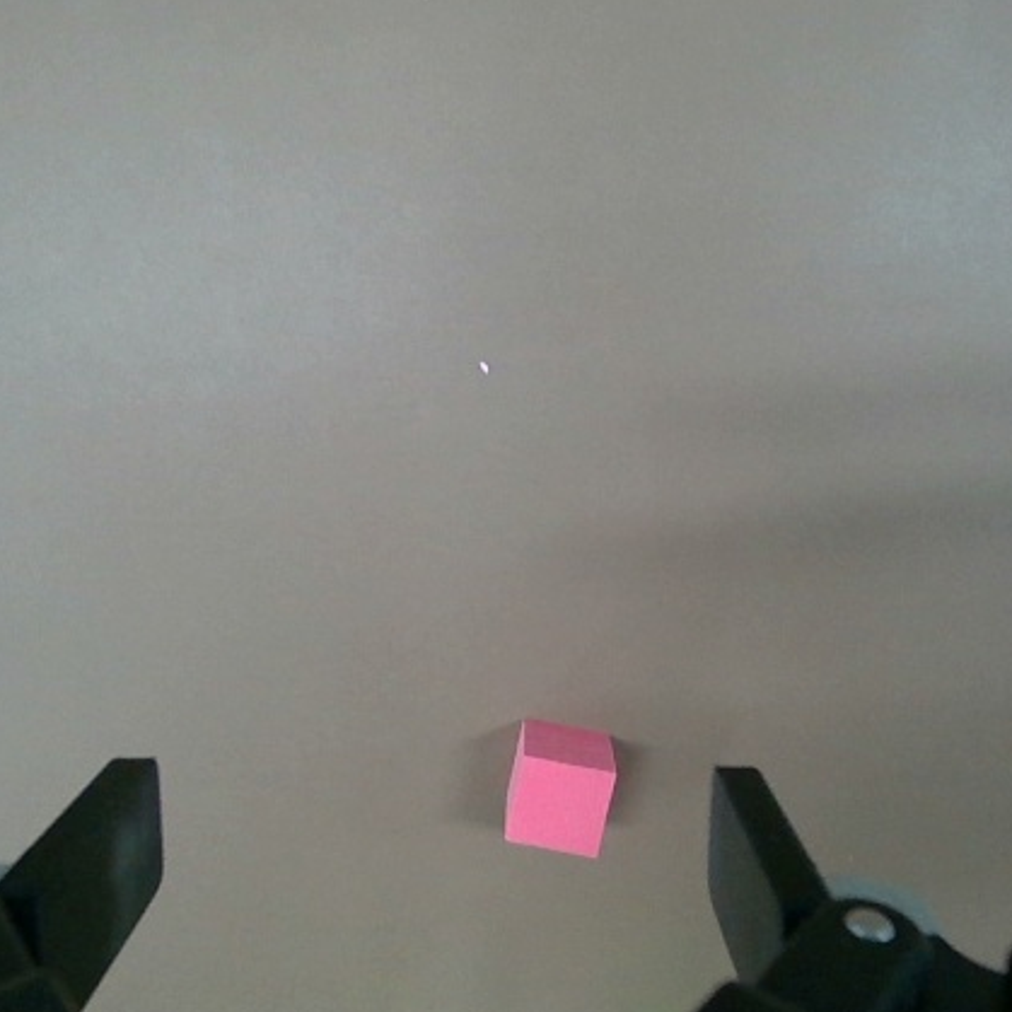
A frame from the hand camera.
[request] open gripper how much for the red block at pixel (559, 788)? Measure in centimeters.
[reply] 6.7 centimeters
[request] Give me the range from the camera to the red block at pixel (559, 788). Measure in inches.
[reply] It's 23.3 inches away.
